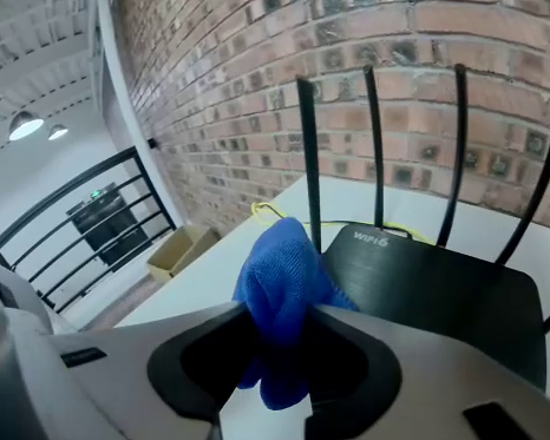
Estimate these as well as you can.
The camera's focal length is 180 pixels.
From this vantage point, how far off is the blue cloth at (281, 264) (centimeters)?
9.2
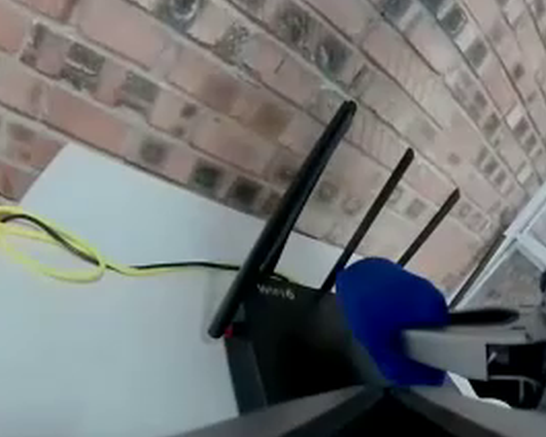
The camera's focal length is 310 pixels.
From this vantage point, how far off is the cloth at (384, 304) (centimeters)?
22.9
